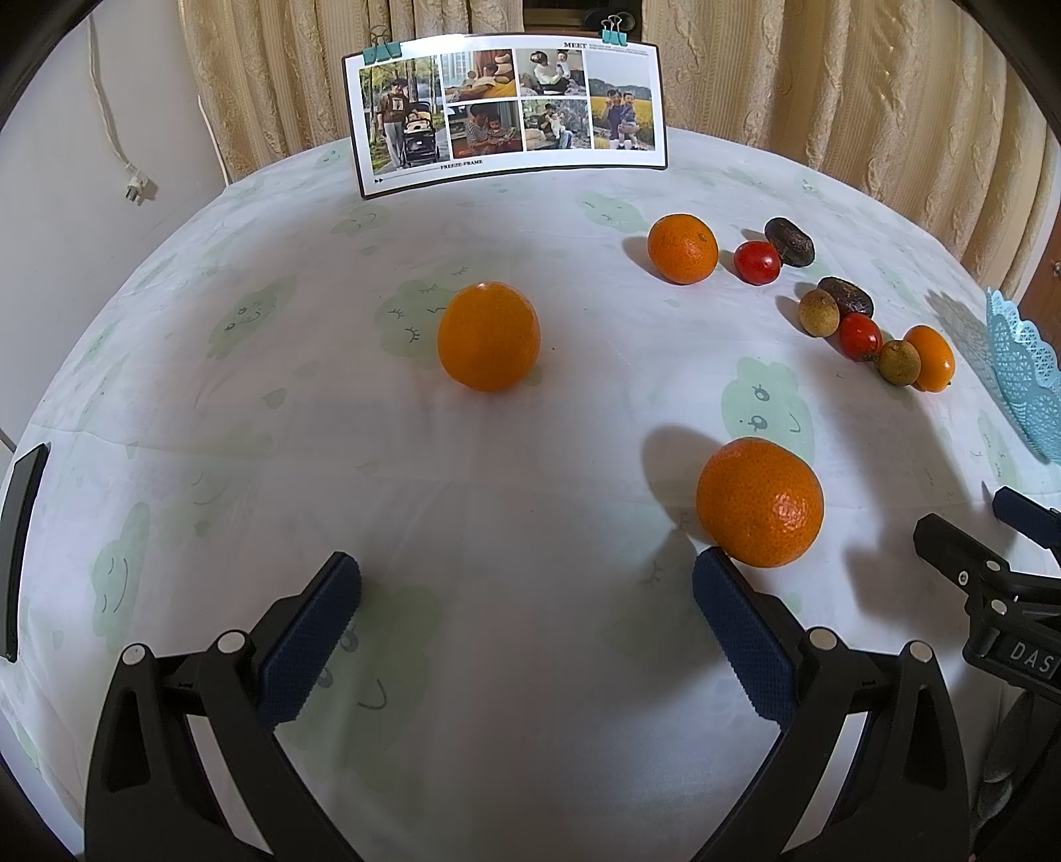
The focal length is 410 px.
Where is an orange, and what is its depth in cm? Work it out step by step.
Location: (489, 335)
Edges: (437, 337), (540, 337)
Apparent size = 540 - 437 = 103 px
Real size: about 3.6 cm
Distance from the camera = focal length * real size / apparent size = 410 * 3.6 / 103 = 14.3 cm
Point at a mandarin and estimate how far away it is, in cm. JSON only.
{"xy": [760, 502], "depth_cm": 9.1}
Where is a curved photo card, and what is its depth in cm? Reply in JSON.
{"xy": [511, 113], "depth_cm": 27.2}
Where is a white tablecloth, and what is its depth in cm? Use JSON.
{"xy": [531, 465], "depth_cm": 13.4}
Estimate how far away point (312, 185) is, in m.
0.34
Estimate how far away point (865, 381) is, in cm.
15.9
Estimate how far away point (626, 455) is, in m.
0.14
